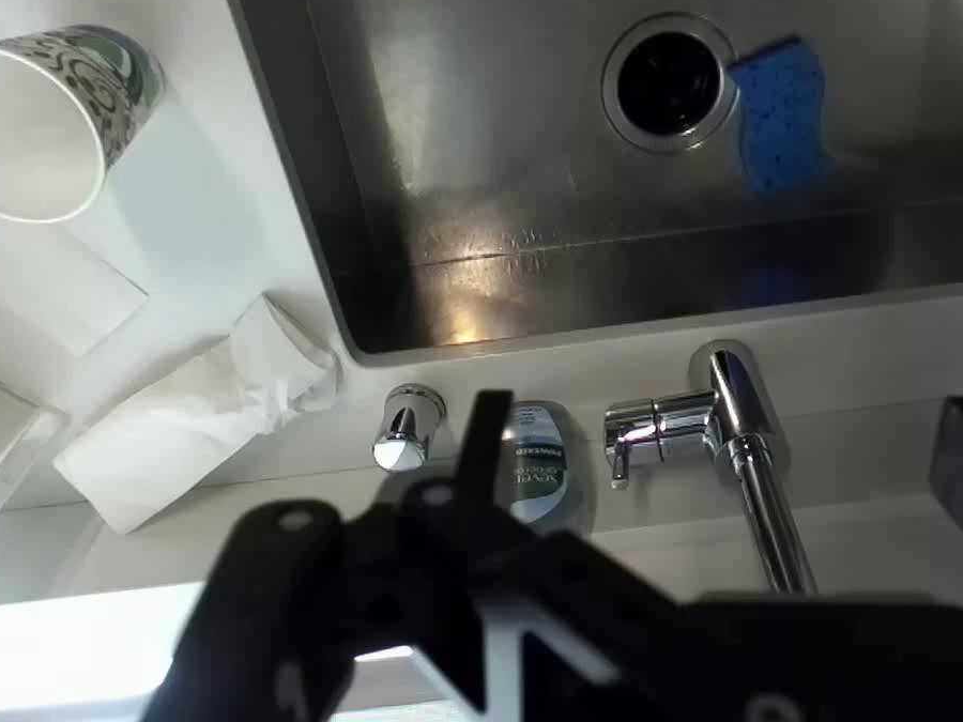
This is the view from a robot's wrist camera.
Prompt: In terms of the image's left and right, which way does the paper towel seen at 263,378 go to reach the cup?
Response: left

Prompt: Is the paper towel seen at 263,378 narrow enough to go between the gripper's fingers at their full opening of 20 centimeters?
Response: Yes.

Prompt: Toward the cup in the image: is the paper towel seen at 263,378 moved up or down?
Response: up

